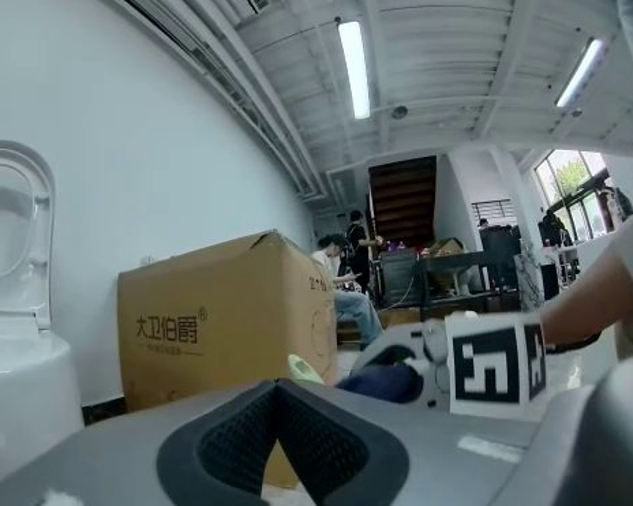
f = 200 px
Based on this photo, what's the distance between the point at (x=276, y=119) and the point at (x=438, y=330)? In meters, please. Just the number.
2.63
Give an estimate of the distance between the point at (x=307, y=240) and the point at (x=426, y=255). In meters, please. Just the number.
1.99
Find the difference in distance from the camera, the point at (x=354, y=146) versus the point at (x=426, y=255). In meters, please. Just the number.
0.47
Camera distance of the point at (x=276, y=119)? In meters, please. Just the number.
2.18
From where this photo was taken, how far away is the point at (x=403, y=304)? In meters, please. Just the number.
2.76
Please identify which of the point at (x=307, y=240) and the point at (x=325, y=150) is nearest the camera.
point at (x=325, y=150)
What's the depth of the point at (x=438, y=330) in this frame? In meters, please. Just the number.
0.17
